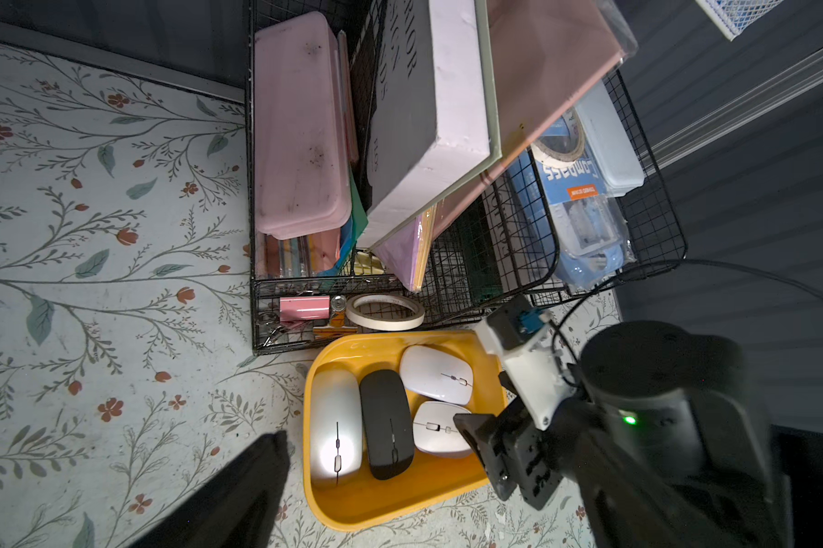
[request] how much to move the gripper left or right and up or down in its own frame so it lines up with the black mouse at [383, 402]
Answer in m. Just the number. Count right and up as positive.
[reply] (-0.05, -0.20)
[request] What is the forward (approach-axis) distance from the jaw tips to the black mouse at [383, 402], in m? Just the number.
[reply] 0.19
